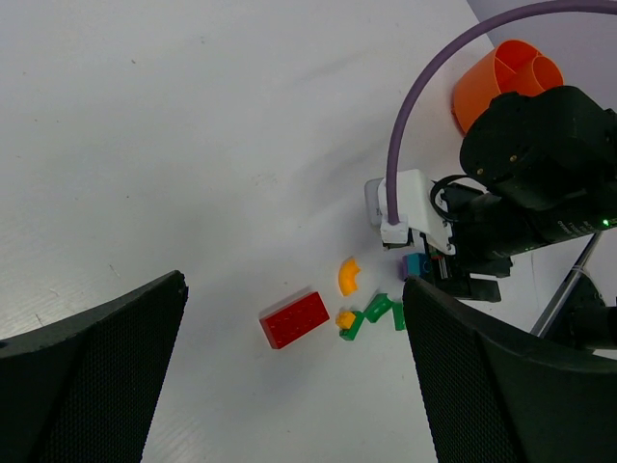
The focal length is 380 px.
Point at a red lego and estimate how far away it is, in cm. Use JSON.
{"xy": [287, 323], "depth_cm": 36.6}
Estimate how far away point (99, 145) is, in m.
0.341
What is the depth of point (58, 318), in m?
0.299
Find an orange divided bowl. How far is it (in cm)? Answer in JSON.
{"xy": [508, 76], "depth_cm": 52.4}
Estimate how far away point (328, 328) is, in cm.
40.4
